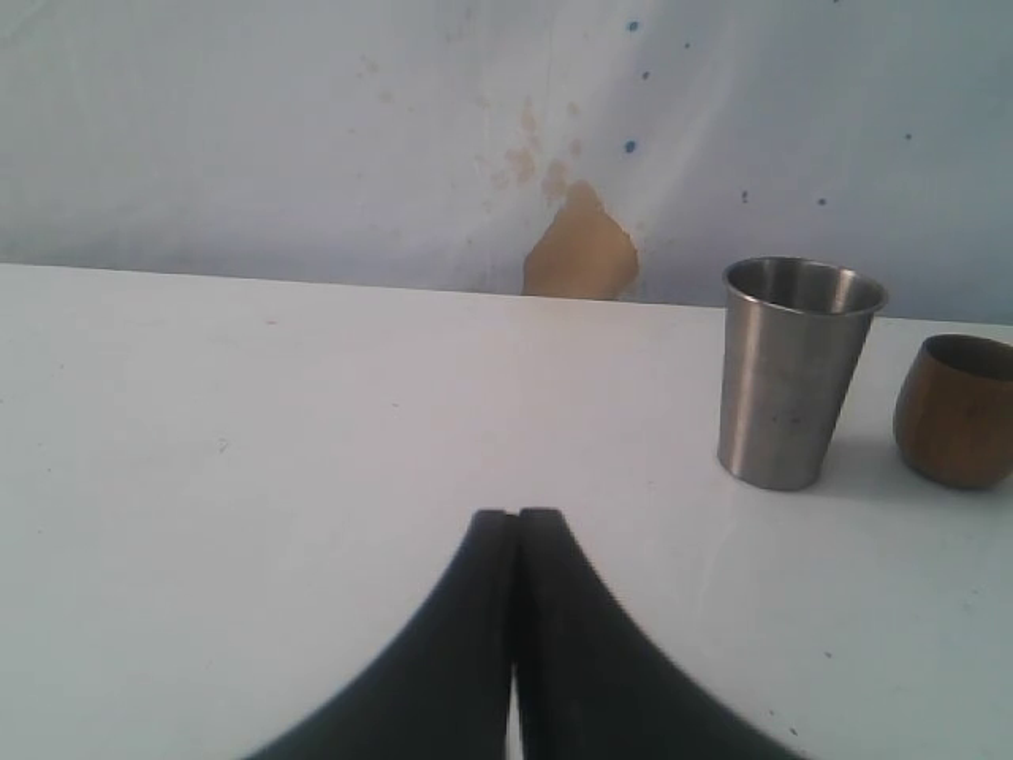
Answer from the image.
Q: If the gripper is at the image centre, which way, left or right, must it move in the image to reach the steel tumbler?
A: right
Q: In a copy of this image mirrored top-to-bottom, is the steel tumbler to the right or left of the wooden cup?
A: left
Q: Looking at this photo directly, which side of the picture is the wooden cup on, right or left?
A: right
